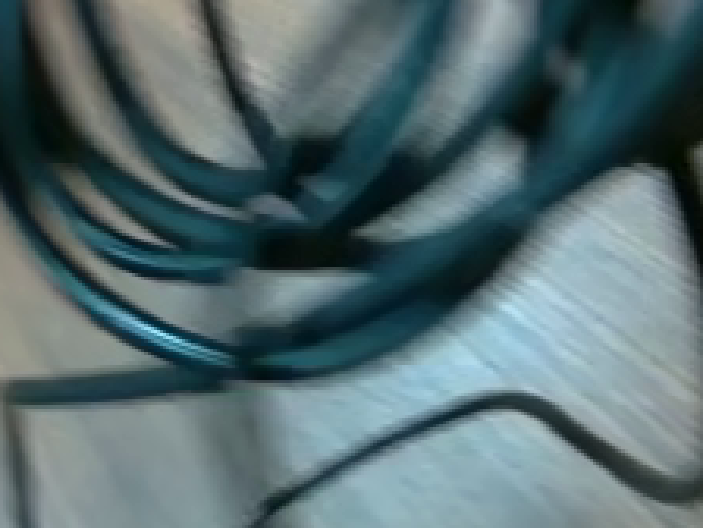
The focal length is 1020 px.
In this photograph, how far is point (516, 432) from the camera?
27.3 cm

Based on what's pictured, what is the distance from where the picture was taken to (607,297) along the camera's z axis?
282mm

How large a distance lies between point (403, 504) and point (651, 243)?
0.098 m

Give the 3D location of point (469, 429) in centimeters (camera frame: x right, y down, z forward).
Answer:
(3.2, 4.5, 27.9)

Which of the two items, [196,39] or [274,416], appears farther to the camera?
[196,39]

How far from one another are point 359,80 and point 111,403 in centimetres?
14.2

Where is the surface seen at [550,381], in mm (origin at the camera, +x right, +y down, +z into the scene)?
(53, 32, 276)

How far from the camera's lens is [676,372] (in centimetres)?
26.3

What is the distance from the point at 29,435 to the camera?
34.8 centimetres

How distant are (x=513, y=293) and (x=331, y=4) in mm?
152

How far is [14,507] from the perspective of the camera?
33.4 centimetres

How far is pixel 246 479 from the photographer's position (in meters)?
0.301

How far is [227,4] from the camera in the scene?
41.8 cm

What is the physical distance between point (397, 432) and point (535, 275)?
6.0 cm

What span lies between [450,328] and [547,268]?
0.106 feet

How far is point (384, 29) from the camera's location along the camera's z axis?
0.371 m

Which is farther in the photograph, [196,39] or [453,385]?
[196,39]

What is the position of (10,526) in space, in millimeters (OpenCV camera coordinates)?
(-115, 88, 331)

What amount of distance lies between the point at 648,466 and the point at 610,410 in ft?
0.059

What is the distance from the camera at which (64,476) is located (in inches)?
13.06
